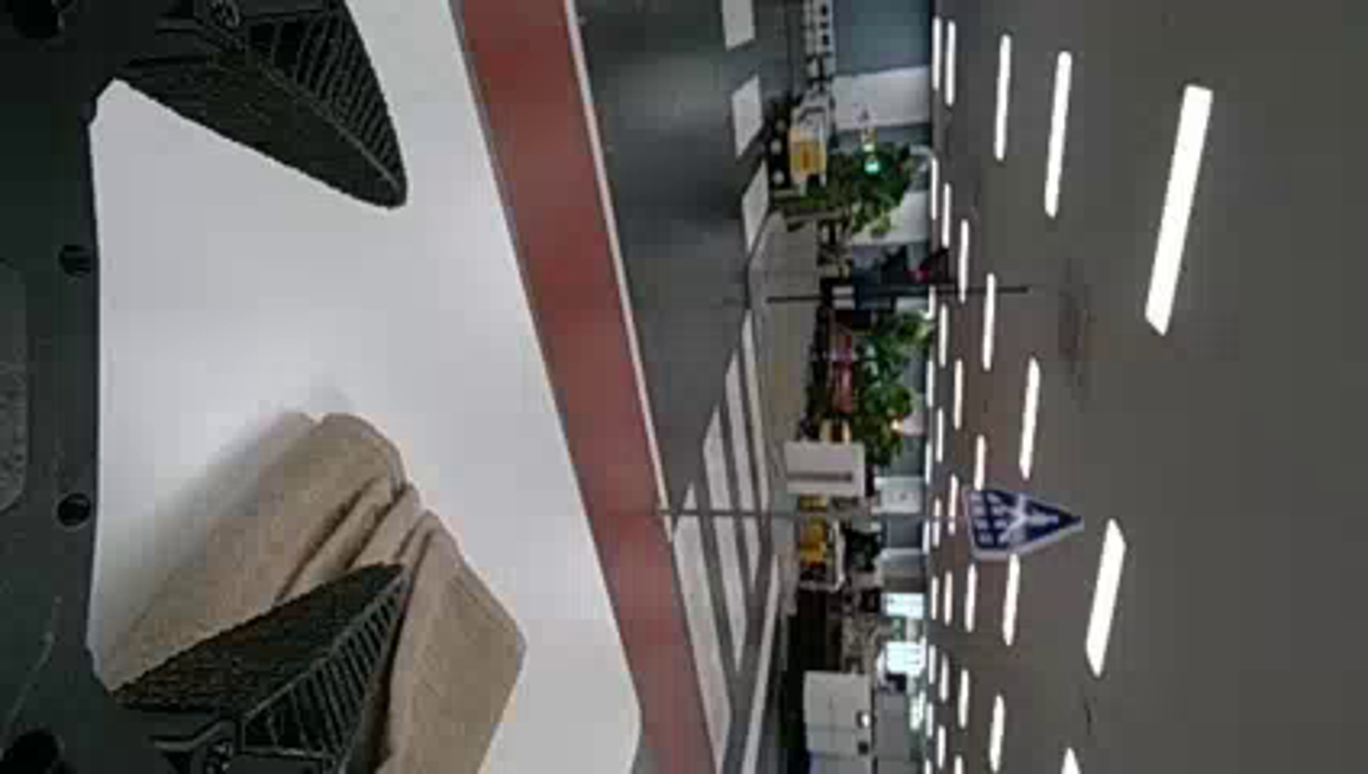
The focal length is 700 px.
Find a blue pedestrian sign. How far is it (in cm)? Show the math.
Position in the image: (1017, 524)
Edge pixels: (972, 525), (1082, 525)
Size in pixels = 1082 - 972 = 110 px
Physical size: about 49.2 cm
Depth = focal length * physical size / size in pixels = 700 * 49.2 / 110 = 313.1 cm
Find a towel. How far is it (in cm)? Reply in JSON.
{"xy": [330, 520], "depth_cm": 33.4}
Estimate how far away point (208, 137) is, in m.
0.30
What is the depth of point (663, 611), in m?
3.81
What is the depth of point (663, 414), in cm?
389.7
